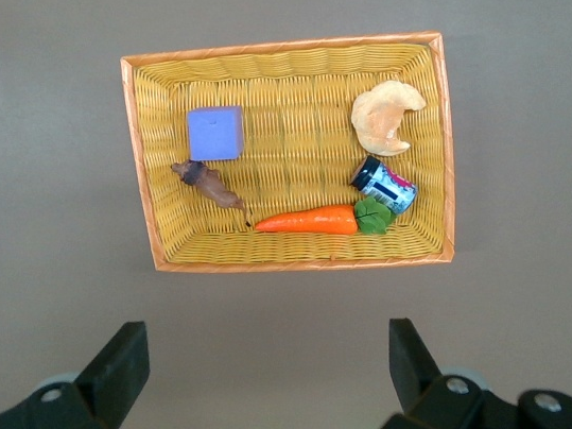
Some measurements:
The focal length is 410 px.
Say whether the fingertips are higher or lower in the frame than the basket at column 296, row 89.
Lower
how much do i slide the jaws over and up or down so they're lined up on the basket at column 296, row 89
13 millimetres to the right, 129 millimetres up
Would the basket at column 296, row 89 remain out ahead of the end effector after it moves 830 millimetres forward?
No
